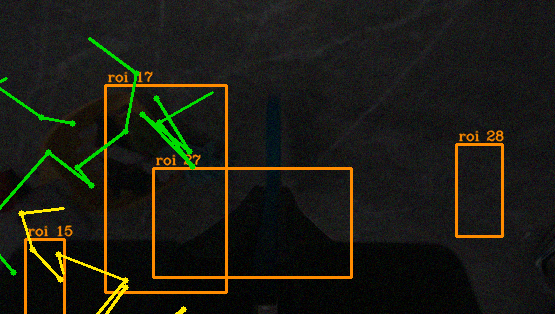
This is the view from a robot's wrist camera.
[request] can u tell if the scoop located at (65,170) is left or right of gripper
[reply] Left
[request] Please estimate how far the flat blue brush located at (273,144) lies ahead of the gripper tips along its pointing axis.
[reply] Approx. 0.6 in
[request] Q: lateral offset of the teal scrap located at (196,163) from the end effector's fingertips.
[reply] 2.9 in to the left
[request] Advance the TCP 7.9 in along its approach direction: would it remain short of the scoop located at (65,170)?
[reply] No
